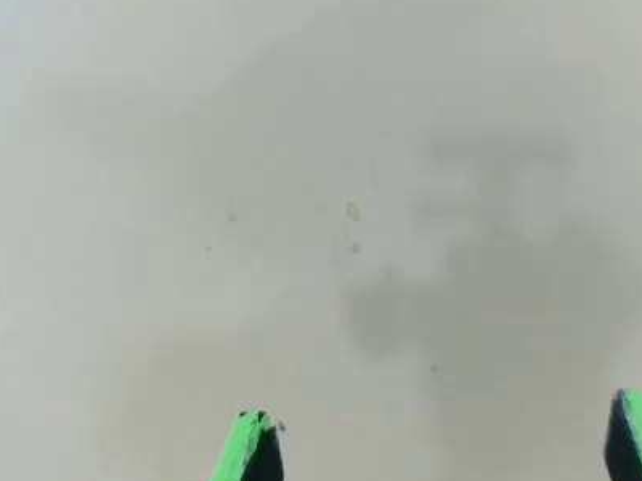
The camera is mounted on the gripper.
1. Can you tell how far the surface at (368, 340) is from the camera?
36.7 cm
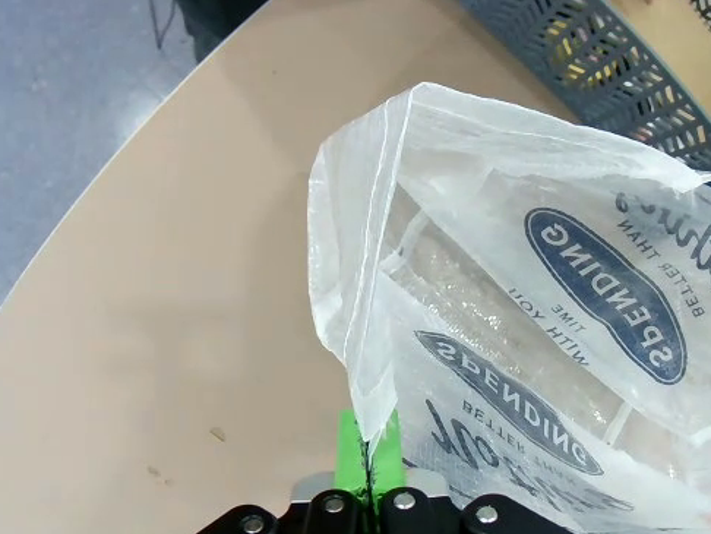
2. Can you tell how far the surface at (171, 451) is from the camera?
35.6 cm
